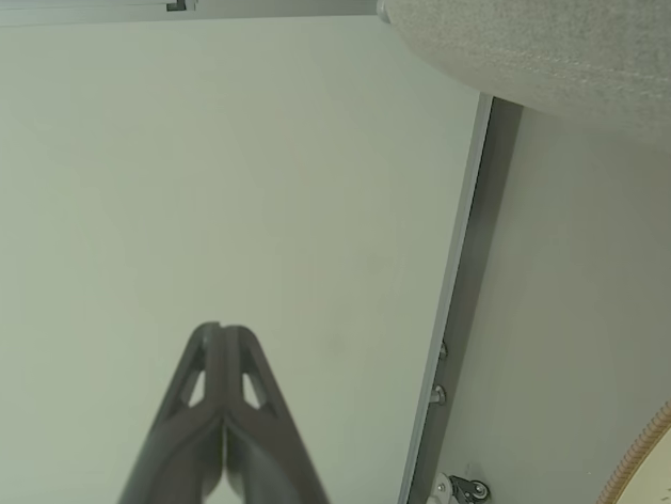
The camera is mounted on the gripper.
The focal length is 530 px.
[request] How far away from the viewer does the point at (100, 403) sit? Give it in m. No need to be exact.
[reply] 0.84
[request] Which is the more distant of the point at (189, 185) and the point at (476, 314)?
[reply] point at (476, 314)
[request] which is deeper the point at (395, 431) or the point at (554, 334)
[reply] point at (395, 431)
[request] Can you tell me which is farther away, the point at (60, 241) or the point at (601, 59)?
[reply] point at (60, 241)
